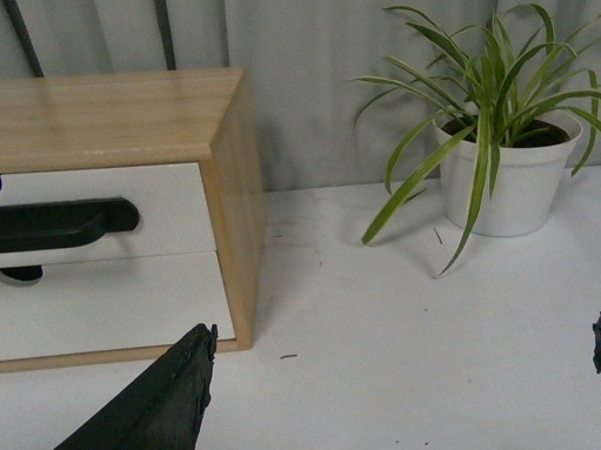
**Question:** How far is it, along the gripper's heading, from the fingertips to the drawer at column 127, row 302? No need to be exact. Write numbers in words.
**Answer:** Two hundred thirty-eight millimetres.

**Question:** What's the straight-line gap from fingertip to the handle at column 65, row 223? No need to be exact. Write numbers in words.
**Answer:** Three hundred twelve millimetres.

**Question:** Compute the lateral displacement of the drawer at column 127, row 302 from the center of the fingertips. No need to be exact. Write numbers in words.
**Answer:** Left: one hundred ninety-eight millimetres.

